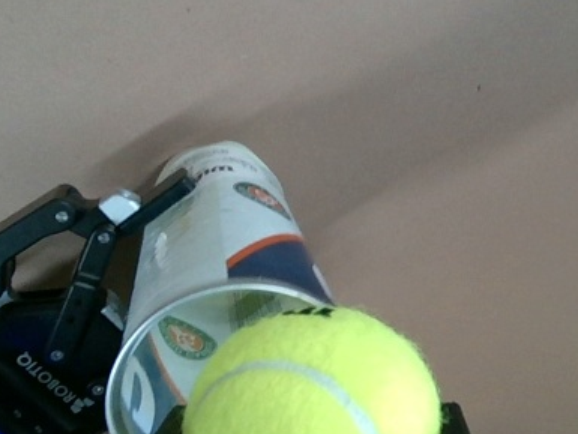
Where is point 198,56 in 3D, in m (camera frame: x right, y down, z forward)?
(-0.050, -0.090, 0.333)

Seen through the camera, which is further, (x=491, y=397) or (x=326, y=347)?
(x=491, y=397)

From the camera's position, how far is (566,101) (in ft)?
1.233

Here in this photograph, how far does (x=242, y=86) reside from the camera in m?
0.342

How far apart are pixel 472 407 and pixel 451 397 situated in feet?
0.076

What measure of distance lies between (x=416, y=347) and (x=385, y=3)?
24.2 cm

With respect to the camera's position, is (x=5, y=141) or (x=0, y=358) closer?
(x=0, y=358)

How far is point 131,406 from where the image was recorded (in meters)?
0.186

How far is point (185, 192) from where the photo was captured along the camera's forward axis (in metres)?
0.259

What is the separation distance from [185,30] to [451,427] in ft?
0.864

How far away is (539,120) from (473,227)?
0.280 feet

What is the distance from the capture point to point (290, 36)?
337mm

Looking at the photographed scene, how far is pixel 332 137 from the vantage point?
14.20 inches

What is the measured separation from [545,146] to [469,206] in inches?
2.66

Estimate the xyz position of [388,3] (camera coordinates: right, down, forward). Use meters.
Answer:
(0.059, -0.126, 0.338)

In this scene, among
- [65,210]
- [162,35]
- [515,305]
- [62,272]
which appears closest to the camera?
[65,210]

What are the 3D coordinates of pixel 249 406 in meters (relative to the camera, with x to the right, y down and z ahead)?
(-0.008, 0.041, 0.128)

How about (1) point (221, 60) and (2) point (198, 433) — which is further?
(1) point (221, 60)

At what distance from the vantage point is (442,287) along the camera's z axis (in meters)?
0.410

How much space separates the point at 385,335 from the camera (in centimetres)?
14.3

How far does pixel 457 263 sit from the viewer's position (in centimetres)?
40.5

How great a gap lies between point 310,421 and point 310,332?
2.3cm

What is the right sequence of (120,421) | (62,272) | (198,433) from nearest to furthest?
(198,433) < (120,421) < (62,272)
